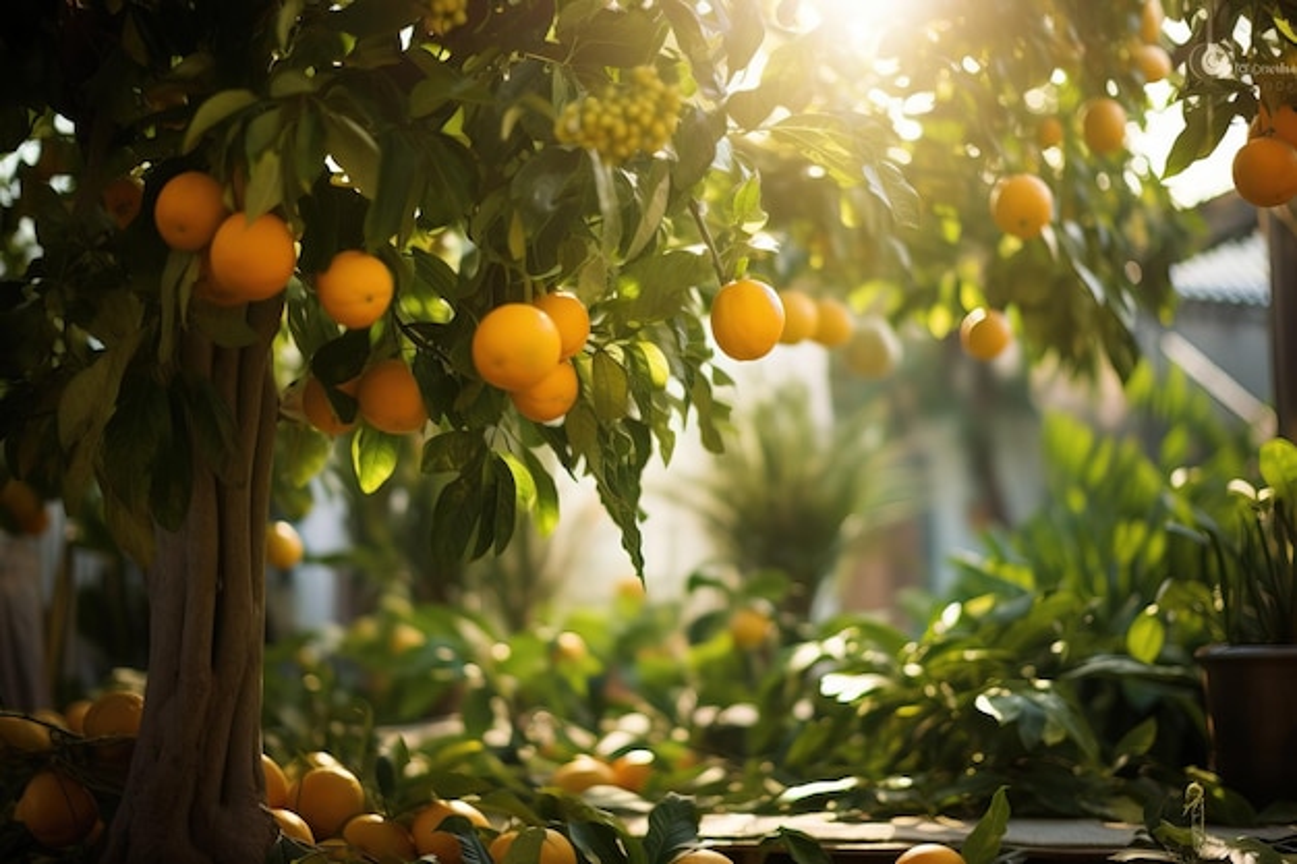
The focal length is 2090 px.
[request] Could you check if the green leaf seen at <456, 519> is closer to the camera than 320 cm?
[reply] yes
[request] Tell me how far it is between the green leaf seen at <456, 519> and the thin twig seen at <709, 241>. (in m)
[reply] roughly 0.358 m
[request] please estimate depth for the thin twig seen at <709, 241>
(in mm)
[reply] I'd estimate 1801 mm.
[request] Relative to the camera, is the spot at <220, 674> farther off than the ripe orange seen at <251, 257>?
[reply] yes
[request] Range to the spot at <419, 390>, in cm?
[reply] 188.4 cm or so.
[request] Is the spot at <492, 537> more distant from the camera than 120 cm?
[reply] yes
